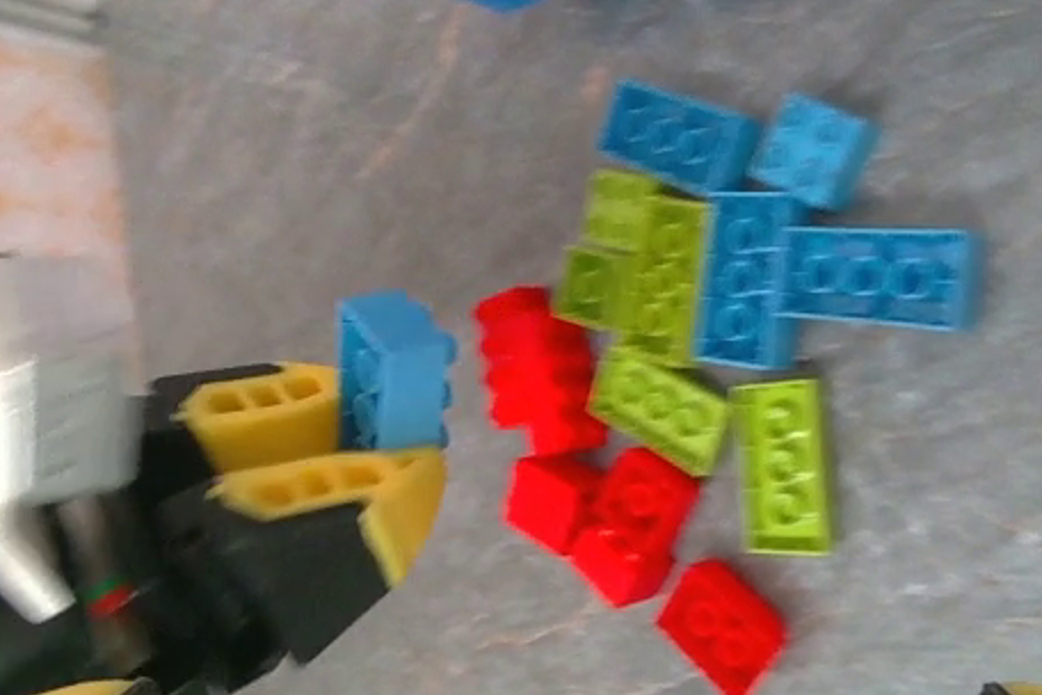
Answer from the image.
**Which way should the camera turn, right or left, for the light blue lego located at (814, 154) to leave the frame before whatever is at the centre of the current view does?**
left

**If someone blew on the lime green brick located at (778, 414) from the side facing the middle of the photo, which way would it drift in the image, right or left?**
right

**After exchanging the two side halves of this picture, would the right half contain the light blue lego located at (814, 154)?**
no

